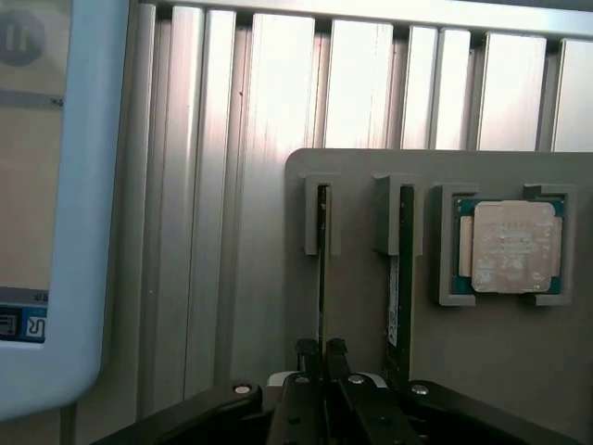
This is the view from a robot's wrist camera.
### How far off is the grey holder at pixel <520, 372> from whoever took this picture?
~188 mm.

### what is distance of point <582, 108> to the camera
~188 mm.

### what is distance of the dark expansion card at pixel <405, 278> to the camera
~161 mm.

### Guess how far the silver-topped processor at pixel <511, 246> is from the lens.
~170 mm.

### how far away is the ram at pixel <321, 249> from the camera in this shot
~162 mm.

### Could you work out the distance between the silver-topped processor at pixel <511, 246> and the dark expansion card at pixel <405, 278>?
~56 mm.

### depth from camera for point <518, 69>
~187 mm.

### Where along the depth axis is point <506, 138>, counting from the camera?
~188 mm.

